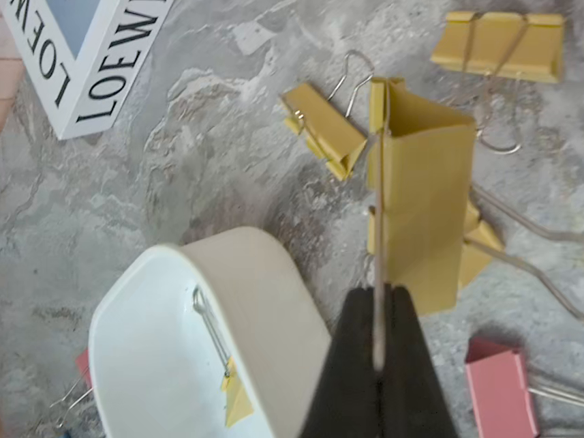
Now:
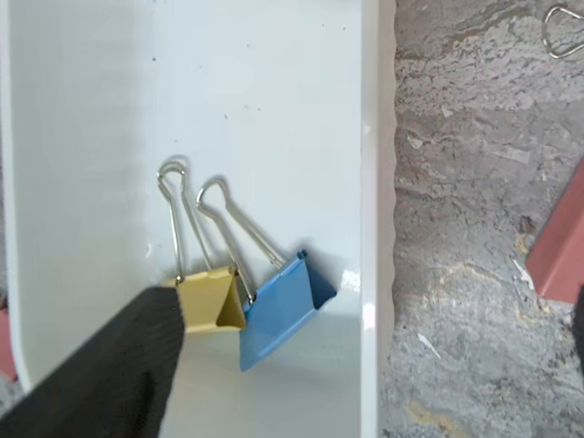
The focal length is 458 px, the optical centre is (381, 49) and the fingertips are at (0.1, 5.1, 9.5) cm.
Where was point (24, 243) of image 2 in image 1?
out of view
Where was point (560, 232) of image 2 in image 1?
[486, 415]
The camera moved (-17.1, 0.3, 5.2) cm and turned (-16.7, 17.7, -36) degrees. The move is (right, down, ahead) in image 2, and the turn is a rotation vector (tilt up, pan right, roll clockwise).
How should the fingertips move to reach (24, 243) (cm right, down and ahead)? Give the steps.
In image 1: out of view, so can't triangulate
Depth ≈ 19.4 cm
Right of the camera ≈ -15.1 cm
Down from the camera ≈ 7.7 cm
Offset = (right, down, depth) - fingertips = (-15.1, 7.7, 19.4) - (0.1, 5.1, 9.5) = (-15.2, 2.6, 9.9) cm
Would closing now pinch that exact spot? no
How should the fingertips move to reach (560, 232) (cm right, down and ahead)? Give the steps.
In image 1: (486, 415)
Lens distortion: small
Without the rotation = (486, 415) rotated by (16.7, -17.7, 36) degrees = (177, 202)
Parallax in x = 177 - 560 = -383 px
Pixels from centre = 177 - 381 = -204 px
Depth = (focal length · move right - pixels from centre · move ahead) / parallax = (458 · (-17.1) - (-204) · 5.2) / (-383) = (-7831.8 - (-1060.8)) / (-383) = -6771 / (-383) = 17.7 cm
Right of the camera ≈ 7.0 cm
Down from the camera ≈ 6.6 cm
Offset = (right, down, depth) - fingertips = (7.0, 6.6, 17.7) - (0.1, 5.1, 9.5) = (6.9, 1.5, 8.2) cm
Would closing now pinch that exact spot? no
